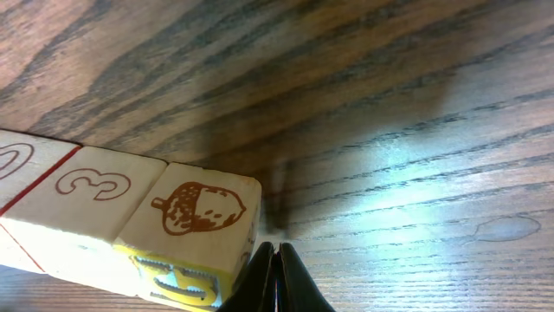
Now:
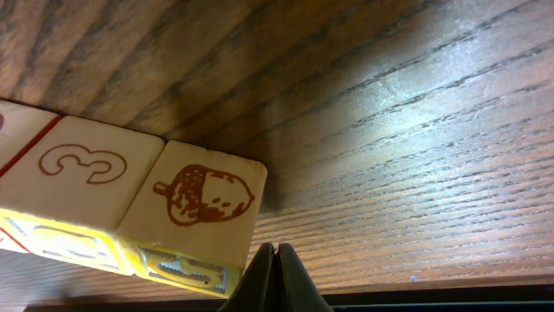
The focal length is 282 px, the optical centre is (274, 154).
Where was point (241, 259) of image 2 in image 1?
moved
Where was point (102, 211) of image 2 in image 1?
moved
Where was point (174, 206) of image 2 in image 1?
moved
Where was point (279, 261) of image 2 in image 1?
on the gripper
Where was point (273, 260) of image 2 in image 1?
on the gripper
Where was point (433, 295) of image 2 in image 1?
out of view
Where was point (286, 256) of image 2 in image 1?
on the gripper
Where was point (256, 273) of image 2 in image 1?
on the gripper
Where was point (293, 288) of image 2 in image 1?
on the gripper
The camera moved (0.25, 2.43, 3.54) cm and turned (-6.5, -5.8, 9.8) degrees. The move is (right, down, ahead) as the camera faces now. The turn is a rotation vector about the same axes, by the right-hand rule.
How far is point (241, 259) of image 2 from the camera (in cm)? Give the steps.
In image 1: it moved, so can't triangulate
Depth ≈ 6.8 cm
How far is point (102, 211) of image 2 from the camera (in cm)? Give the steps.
In image 1: it moved, so can't triangulate
Depth ≈ 6.9 cm
